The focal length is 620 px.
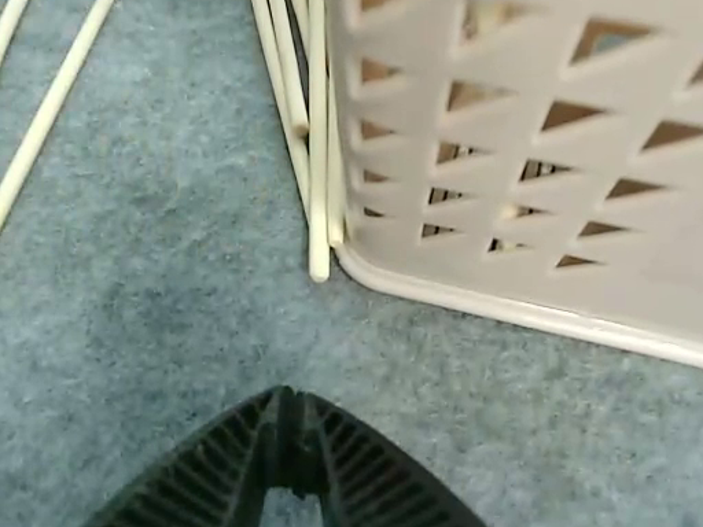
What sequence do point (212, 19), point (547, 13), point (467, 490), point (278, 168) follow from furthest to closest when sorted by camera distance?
point (212, 19), point (278, 168), point (467, 490), point (547, 13)

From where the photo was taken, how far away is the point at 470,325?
0.170 meters

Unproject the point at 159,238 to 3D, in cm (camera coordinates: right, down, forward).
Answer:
(-5.8, -0.8, 18.6)

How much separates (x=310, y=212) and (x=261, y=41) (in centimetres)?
7.9

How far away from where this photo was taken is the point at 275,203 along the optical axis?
19.1 centimetres

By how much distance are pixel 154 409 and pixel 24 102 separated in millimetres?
125

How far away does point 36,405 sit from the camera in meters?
0.161

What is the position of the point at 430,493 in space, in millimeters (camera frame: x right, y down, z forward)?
(12, 35, 94)

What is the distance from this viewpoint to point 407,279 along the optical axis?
0.171 metres

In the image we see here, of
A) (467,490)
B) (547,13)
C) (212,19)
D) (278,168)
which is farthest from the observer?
(212,19)

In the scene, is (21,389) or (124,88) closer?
(21,389)

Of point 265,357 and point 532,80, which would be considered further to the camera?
point 265,357

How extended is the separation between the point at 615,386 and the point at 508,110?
0.302 feet

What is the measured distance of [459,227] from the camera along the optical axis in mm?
140

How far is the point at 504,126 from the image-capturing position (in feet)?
0.350

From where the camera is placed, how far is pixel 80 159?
201 millimetres

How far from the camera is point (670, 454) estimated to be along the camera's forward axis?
0.152 meters

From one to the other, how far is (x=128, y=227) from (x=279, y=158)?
0.052 meters

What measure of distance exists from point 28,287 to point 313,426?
0.108 meters

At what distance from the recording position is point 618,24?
8.5 cm

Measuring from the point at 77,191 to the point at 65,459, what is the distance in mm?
85

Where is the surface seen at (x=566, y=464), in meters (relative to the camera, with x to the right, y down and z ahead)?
(0.052, 0.049, 0.151)

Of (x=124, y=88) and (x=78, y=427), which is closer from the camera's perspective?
(x=78, y=427)
